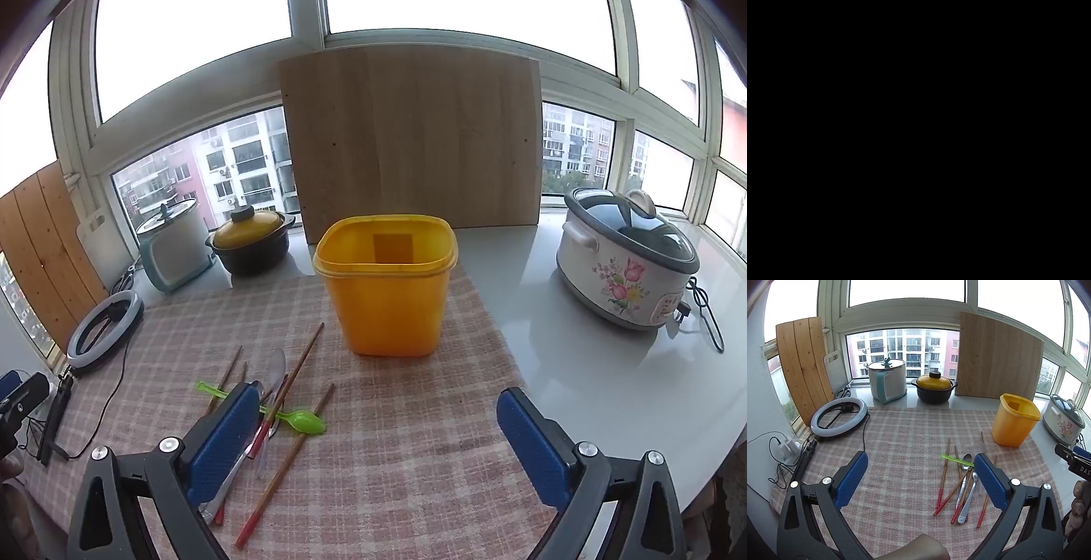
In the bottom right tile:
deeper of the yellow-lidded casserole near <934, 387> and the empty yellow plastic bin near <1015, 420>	yellow-lidded casserole
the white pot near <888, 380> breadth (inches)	6
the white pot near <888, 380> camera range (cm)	50
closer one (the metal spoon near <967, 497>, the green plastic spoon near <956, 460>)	metal spoon
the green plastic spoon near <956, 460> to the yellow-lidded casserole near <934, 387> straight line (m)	0.30
